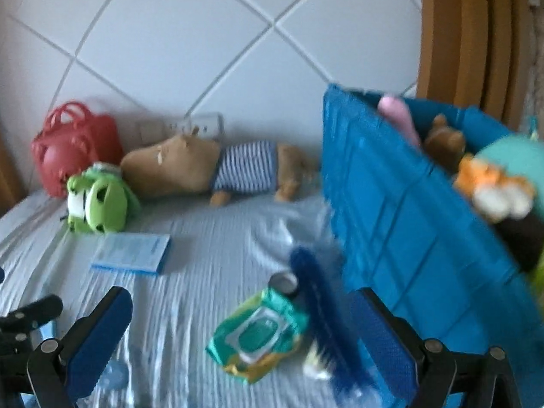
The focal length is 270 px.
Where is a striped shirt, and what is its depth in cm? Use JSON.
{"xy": [248, 168], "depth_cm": 61.6}
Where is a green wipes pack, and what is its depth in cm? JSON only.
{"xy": [264, 330], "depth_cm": 36.4}
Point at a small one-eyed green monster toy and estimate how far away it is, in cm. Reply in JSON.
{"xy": [102, 202], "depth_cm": 52.8}
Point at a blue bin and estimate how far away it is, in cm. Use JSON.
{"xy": [413, 240], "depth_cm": 17.9}
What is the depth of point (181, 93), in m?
0.675
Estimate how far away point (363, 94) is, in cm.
46.2
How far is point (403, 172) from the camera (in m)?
0.201
